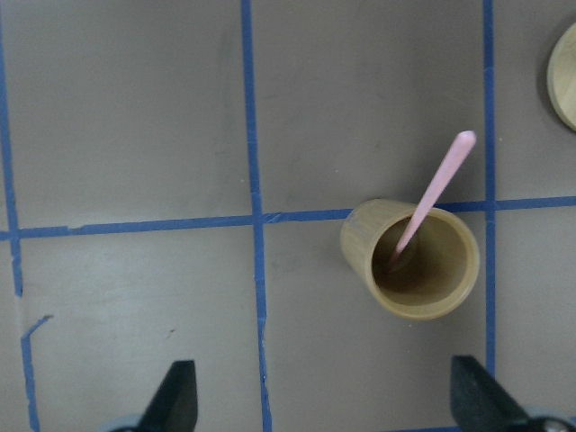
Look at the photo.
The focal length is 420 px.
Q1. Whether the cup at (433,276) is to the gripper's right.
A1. yep

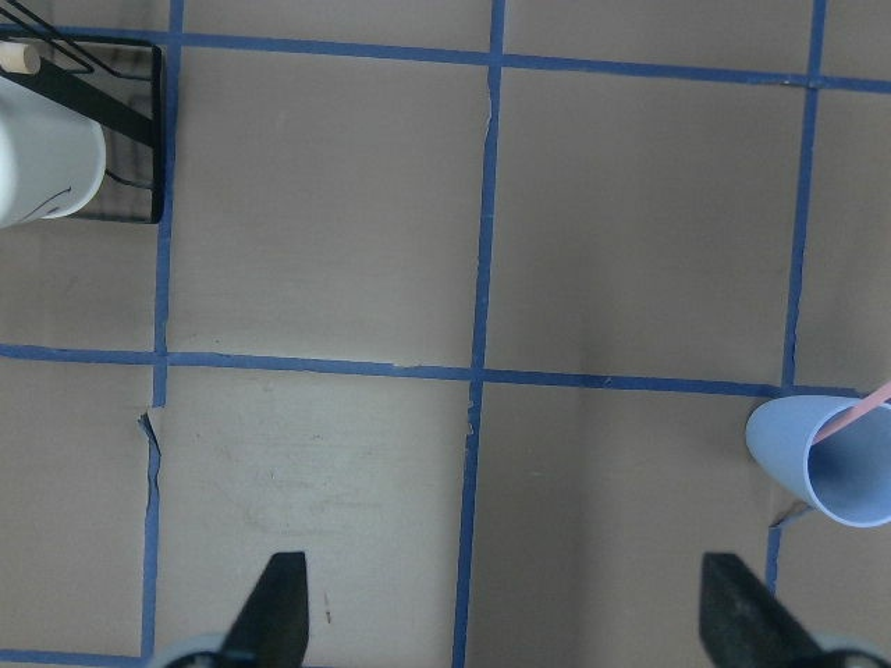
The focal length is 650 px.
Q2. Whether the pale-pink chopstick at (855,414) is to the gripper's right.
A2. yep

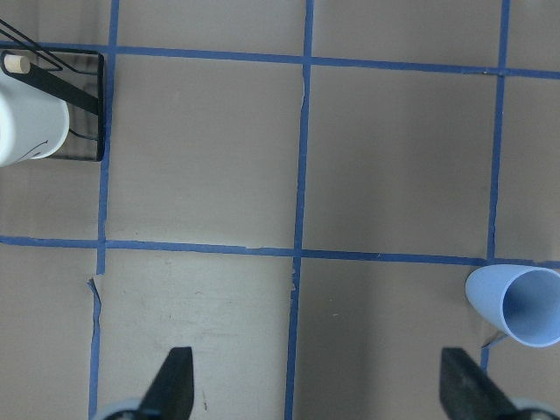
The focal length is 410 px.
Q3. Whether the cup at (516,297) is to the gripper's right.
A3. yep

